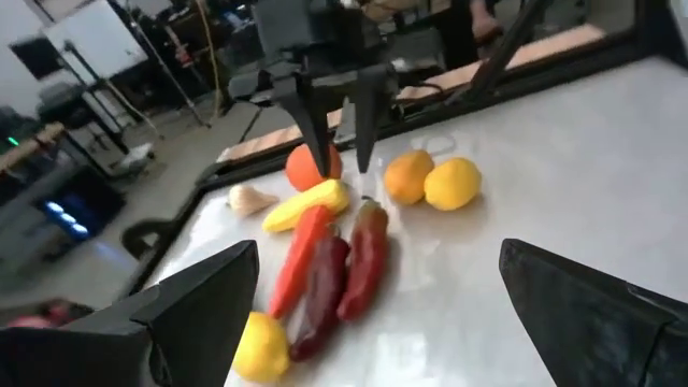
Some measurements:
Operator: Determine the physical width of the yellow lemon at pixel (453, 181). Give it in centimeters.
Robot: 5.9 centimetres
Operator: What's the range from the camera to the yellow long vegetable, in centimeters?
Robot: 42.0 centimetres
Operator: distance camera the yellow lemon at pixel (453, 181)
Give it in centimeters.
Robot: 34.0 centimetres
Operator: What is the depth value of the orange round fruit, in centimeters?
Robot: 45.6 centimetres
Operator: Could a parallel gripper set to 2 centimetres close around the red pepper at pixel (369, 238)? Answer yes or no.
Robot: no
